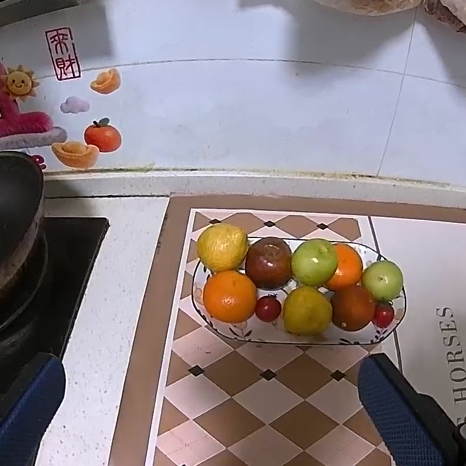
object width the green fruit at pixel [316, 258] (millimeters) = 54
